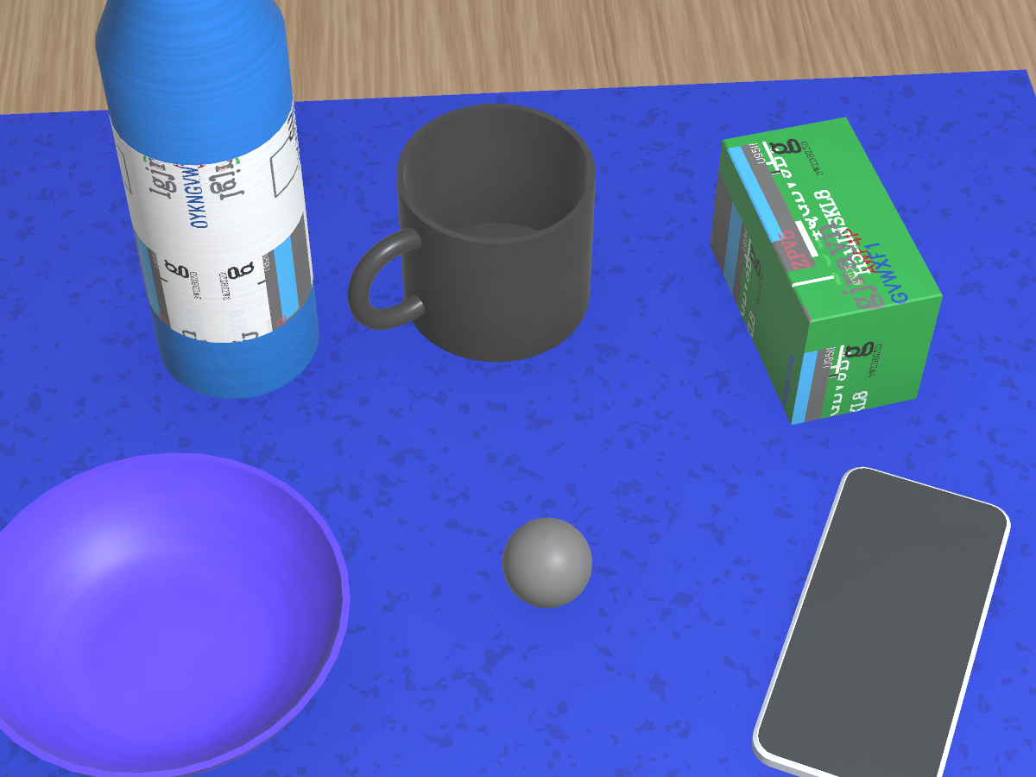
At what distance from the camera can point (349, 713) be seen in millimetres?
803

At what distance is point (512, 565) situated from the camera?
2.676ft

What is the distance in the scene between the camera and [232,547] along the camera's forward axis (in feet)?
2.76

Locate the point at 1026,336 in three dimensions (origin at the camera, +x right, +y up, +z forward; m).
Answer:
(0.242, 0.025, 0.934)

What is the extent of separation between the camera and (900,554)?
2.770 ft

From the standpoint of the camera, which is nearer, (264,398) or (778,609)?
(778,609)

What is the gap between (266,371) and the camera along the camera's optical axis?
35.38 inches

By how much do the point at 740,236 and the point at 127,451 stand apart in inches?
11.78

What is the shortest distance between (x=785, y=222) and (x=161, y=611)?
323mm

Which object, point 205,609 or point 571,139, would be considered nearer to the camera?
point 205,609

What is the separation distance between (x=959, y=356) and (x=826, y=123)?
0.13 metres

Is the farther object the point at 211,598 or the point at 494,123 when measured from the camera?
the point at 494,123

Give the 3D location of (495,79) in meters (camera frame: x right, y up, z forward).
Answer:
(-0.023, 0.316, 2.008)

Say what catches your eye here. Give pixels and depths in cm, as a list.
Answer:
- phone (883,632): 81.9 cm
- bowl (165,615): 82.8 cm

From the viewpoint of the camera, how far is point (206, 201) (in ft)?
2.65

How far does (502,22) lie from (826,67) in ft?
1.12

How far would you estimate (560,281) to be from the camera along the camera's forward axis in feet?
2.94

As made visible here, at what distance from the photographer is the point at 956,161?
1.01 metres
